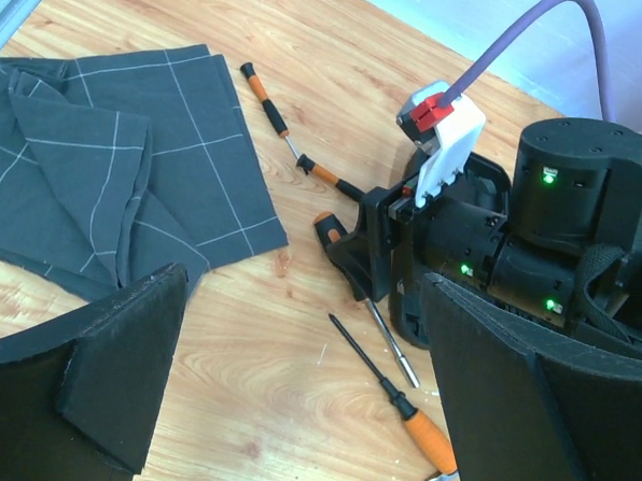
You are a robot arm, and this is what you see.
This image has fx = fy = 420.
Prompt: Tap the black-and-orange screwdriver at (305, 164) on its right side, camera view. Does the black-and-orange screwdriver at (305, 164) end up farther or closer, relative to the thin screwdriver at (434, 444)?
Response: Farther.

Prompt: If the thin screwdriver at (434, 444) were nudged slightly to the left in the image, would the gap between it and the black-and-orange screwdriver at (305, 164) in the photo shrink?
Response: Yes.

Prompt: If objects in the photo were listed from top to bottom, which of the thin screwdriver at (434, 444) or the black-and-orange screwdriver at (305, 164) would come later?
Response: The thin screwdriver.

